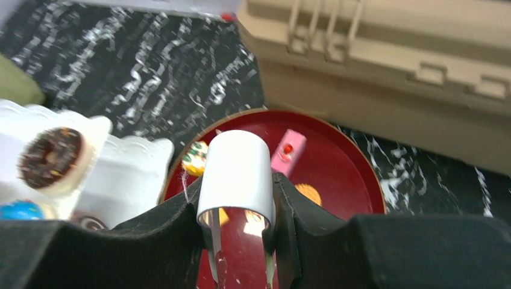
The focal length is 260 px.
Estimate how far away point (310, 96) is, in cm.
35.8
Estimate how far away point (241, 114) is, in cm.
41.4
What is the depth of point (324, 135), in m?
0.41
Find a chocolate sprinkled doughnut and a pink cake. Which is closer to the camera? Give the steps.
Chocolate sprinkled doughnut: at (50, 155), depth ≈ 26.3 cm
Pink cake: at (286, 155), depth ≈ 36.2 cm
Depths: 26.3 < 36.2
Closer: chocolate sprinkled doughnut
